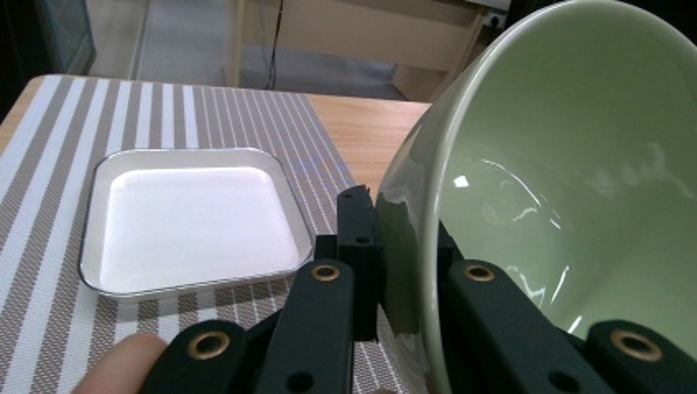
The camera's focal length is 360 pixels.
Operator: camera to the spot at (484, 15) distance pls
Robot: about 1.652 meters
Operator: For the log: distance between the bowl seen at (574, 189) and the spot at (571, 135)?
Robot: about 0.026 meters
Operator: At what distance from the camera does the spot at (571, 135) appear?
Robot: about 0.162 meters
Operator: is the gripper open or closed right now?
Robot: It's closed on the rim of the green bowl.
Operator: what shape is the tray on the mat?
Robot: It's roughly rectangular with rounded corners.
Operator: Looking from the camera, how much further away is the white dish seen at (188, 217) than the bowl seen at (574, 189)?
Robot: about 0.119 meters
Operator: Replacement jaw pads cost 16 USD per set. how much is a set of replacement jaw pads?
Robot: A set costs 16 USD.
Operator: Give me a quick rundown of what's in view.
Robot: A gripper with black jaws is holding a glossy green bowl by its rim on the right. To the left, an empty white tray with a dark rim sits on a striped grey and white mat on a wooden table. A fingertip shows at the bottom edge, and there's light wood furniture in the background.
